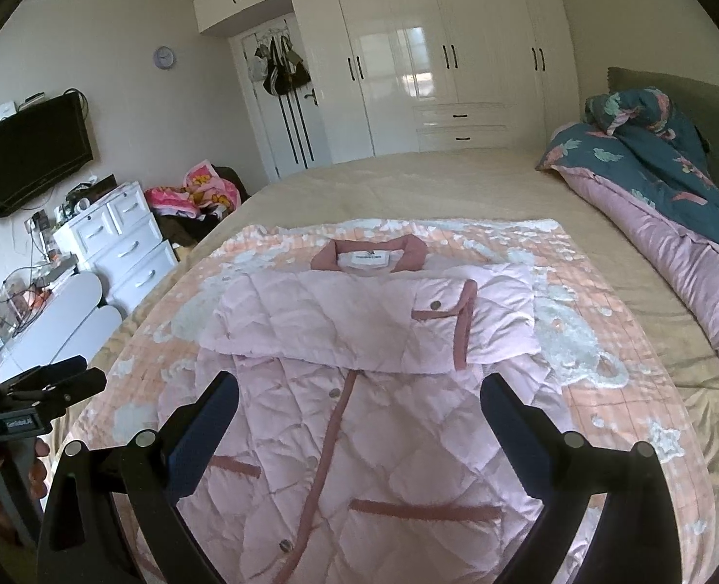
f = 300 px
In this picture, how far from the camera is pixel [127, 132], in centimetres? 136.1 centimetres
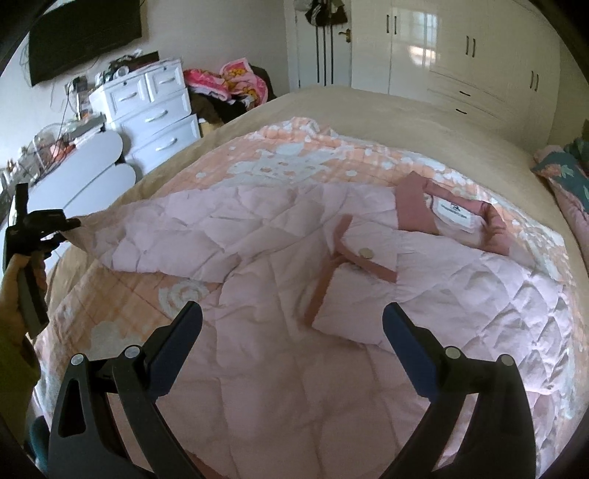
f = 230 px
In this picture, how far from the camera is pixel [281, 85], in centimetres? 251.2 centimetres
